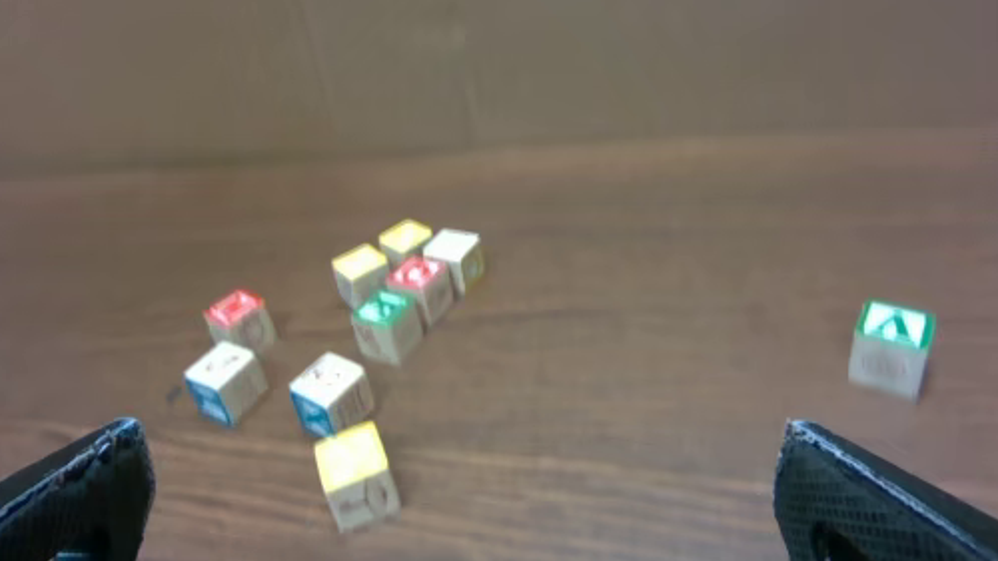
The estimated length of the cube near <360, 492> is 0.041 meters.
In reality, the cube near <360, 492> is 0.028 meters wide.
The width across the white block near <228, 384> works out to 0.044 meters.
